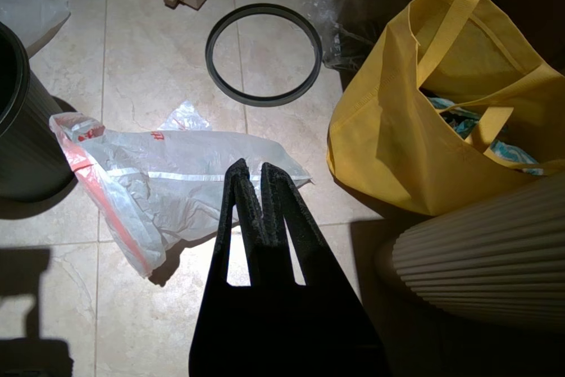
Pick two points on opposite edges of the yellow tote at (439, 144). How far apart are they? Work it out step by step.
Actual span: about 28.9 cm
Endpoints: (387, 201), (529, 46)
Apparent span = sqrt((529 - 387)^2 + (201 - 46)^2) = 210 px
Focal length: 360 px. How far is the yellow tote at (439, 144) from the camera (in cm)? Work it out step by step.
Distance = focal length * actual span / apparent span = 360 * 28.9 / 210 = 49.5 cm
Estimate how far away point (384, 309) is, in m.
0.66
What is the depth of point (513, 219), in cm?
34.7
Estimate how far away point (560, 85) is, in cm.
40.0
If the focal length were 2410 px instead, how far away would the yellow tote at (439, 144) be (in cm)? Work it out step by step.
Distance = focal length * actual span / apparent span = 2410 * 28.9 / 210 = 331.7 cm
